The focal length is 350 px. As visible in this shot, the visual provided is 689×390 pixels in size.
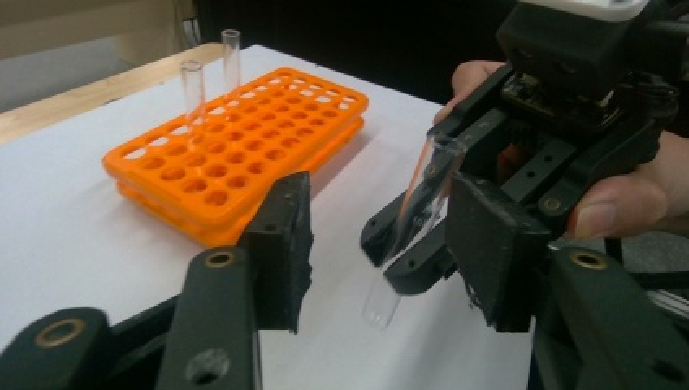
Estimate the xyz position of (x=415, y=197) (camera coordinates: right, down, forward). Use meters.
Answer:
(0.027, 0.001, 0.134)

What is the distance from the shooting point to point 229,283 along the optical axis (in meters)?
0.065

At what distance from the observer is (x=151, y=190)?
0.841ft

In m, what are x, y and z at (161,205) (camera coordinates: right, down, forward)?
(-0.145, 0.008, 0.279)

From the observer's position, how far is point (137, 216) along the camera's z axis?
0.969 feet

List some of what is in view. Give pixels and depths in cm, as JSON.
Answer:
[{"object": "white table", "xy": [73, 236], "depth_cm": 27.4}]

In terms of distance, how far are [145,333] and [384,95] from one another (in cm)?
48.6

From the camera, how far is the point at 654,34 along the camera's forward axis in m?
0.110

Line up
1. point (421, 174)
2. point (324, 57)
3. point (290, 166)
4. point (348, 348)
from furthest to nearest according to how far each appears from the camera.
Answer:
point (324, 57)
point (290, 166)
point (348, 348)
point (421, 174)

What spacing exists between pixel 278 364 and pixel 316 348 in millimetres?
25

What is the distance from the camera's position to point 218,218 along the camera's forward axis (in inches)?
9.53

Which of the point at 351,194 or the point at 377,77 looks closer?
the point at 351,194

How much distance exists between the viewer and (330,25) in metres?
1.184

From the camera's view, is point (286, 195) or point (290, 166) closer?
point (286, 195)

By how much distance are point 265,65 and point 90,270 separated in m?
0.388

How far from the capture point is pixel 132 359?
61mm

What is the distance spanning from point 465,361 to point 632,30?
0.671 ft

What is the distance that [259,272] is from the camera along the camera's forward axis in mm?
76
